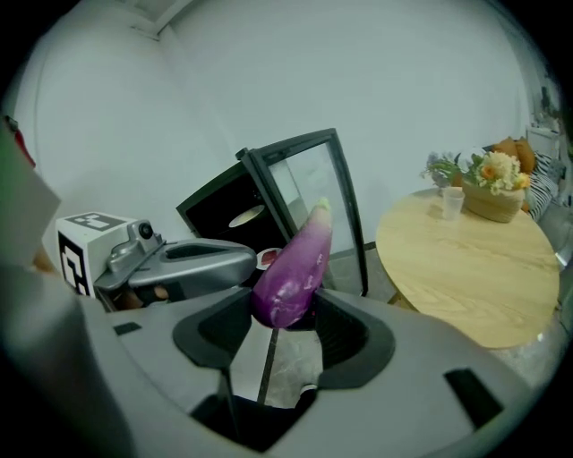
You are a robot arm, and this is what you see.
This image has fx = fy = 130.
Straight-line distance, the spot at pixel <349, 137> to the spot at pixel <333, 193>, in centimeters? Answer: approx 50 centimeters
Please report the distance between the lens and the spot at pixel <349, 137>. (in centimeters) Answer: 70 centimeters.
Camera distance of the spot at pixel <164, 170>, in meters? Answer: 0.49 meters.
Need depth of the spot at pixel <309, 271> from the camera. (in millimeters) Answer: Around 112 millimeters.
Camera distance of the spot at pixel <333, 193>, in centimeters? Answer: Roughly 51 centimeters.
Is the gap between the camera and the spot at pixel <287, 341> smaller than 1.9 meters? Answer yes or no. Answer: yes
